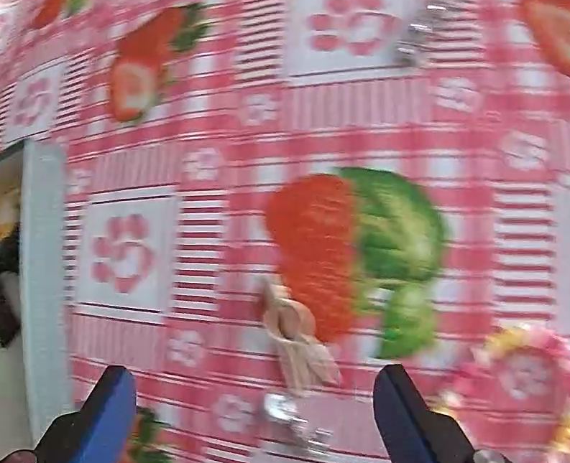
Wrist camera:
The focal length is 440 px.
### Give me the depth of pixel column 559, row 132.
About 6.5 inches

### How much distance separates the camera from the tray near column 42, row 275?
About 9.1 inches

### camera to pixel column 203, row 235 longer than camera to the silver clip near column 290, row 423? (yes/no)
Yes

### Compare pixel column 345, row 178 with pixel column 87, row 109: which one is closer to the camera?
Pixel column 345, row 178

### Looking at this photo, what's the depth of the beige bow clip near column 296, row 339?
About 7.4 inches

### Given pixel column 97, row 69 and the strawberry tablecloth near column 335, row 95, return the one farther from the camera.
Pixel column 97, row 69

